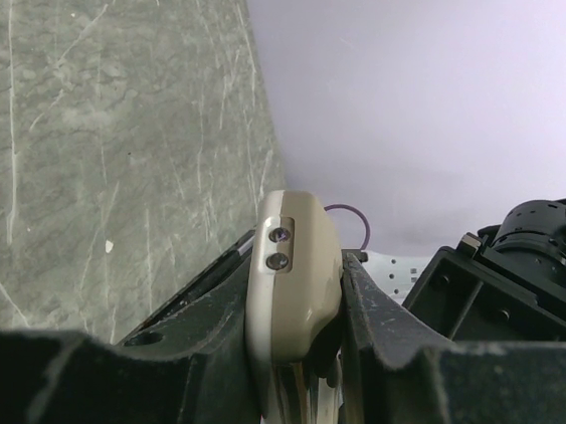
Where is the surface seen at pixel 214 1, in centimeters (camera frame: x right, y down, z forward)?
(-8.9, -27.9, 58.1)

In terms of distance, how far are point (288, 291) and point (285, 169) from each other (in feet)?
2.23

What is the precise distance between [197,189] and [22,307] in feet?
0.75

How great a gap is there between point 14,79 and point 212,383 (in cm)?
30.5

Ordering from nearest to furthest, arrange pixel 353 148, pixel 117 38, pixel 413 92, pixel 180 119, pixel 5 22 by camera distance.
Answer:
1. pixel 5 22
2. pixel 117 38
3. pixel 180 119
4. pixel 413 92
5. pixel 353 148

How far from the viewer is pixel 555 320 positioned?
178 millimetres

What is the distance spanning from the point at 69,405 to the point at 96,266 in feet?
1.09

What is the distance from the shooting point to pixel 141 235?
0.40 meters

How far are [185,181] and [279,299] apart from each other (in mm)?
386

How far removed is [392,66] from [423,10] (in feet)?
0.30

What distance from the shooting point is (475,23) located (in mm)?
619

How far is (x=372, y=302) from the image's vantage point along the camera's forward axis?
9.7cm

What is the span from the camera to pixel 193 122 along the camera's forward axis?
0.50m

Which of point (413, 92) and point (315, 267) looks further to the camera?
point (413, 92)

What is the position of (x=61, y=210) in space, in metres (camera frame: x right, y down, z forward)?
(-0.154, -0.001, 0.320)

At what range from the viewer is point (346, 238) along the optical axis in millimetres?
788

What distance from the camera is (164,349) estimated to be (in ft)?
0.23

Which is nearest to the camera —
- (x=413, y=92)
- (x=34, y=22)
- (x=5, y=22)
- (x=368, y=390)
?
(x=368, y=390)

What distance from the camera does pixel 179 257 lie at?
44.3 centimetres

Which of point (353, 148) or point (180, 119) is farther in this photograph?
point (353, 148)

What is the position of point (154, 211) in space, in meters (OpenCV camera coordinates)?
(-0.117, -0.001, 0.414)

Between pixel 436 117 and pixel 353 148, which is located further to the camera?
pixel 353 148

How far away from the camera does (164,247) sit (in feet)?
1.39
